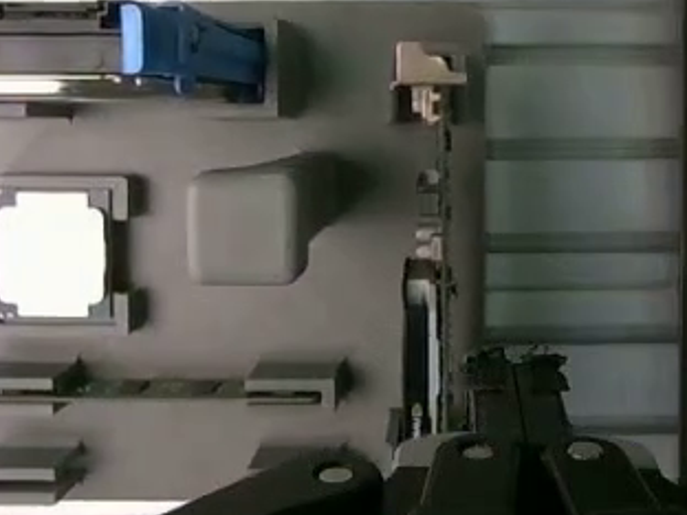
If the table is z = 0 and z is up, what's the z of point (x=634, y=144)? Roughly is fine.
0 centimeters
